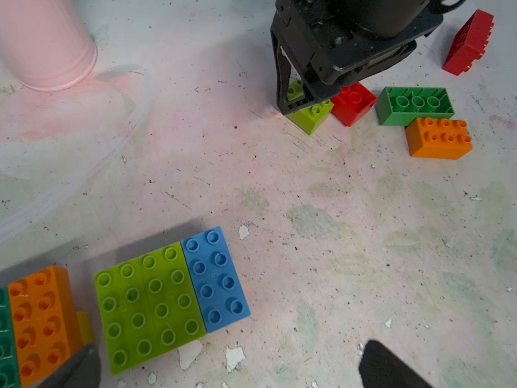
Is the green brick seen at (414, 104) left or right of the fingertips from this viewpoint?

right

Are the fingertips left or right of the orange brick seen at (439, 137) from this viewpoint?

left

